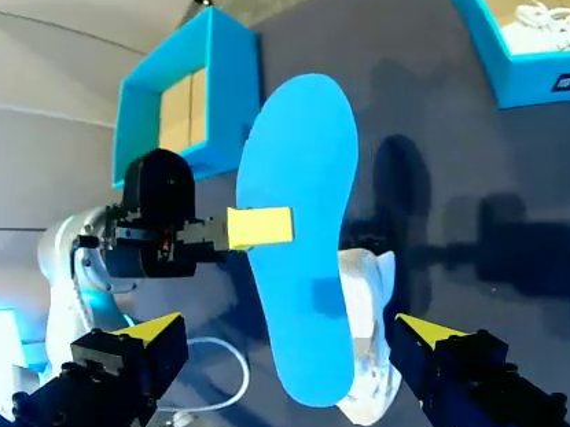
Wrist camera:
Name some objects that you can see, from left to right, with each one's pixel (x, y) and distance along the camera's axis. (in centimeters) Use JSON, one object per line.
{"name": "brown cardboard piece", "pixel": [176, 100], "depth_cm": 69.1}
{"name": "brown cardboard piece", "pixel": [198, 96], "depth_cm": 63.9}
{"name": "blue box", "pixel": [213, 41], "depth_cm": 43.0}

